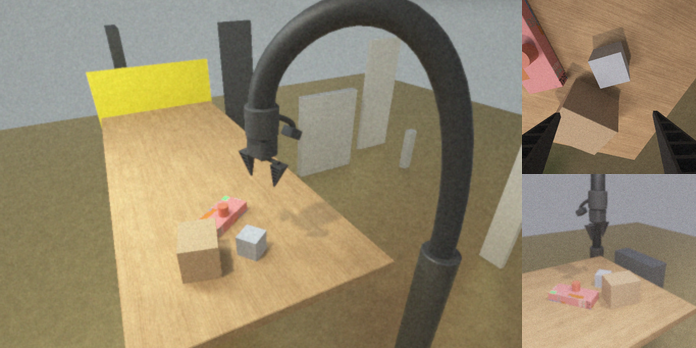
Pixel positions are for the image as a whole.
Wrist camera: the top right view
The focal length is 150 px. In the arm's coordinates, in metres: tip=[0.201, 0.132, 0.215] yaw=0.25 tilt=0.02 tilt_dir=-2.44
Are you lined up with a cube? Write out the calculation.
Cube: at (609, 65)
Spot straight below the gripper: (615, 39)
Gap right in the image ~ -0.008 m
Gap up in the image ~ -0.026 m
Image right, in the arm's axes = (cos(yaw), sin(yaw)) = (cos(0.25), sin(0.25)) = (0.969, 0.247)
Image up, in the arm's axes = (-sin(yaw), cos(yaw)) = (-0.247, 0.969)
Move = gap right * image right + gap up * image up = -0.008 * (0.969, 0.247) + (-0.026) * (-0.247, 0.969) = (-0.001, -0.027) m
Goal = tip + move = (0.201, 0.132) + (-0.001, -0.027) = (0.200, 0.105) m
Distance to move = sqrt((-0.001)**2 + (-0.027)**2) = 0.027 m
Lined up (within 0.02 m)? 0.027 >= 0.02, so no
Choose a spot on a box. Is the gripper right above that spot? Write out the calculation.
Box: at (587, 118)
Spot straight below the gripper: (615, 39)
Gap right in the image ~ -0.049 m
Gap up in the image ~ -0.112 m
Image right, in the arm's axes = (cos(yaw), sin(yaw)) = (cos(0.25), sin(0.25)) = (0.969, 0.247)
Image up, in the arm's axes = (-sin(yaw), cos(yaw)) = (-0.247, 0.969)
Move = gap right * image right + gap up * image up = -0.049 * (0.969, 0.247) + (-0.112) * (-0.247, 0.969) = (-0.020, -0.121) m
Goal = tip + move = (0.201, 0.132) + (-0.020, -0.121) = (0.181, 0.011) m
Distance to move = sqrt((-0.020)**2 + (-0.121)**2) = 0.123 m
Lined up (within 0.02 m)? 0.123 >= 0.02, so no
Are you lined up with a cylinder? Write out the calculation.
Cylinder: at (523, 55)
Spot straight below the gripper: (615, 39)
Gap right in the image ~ -0.141 m
Gap up in the image ~ -0.006 m
Image right, in the arm's axes = (cos(yaw), sin(yaw)) = (cos(0.25), sin(0.25)) = (0.969, 0.247)
Image up, in the arm's axes = (-sin(yaw), cos(yaw)) = (-0.247, 0.969)
Move = gap right * image right + gap up * image up = -0.141 * (0.969, 0.247) + (-0.006) * (-0.247, 0.969) = (-0.135, -0.041) m
Goal = tip + move = (0.201, 0.132) + (-0.135, -0.041) = (0.066, 0.091) m
Distance to move = sqrt((-0.135)**2 + (-0.041)**2) = 0.141 m
Lined up (within 0.02 m)? 0.141 >= 0.02, so no
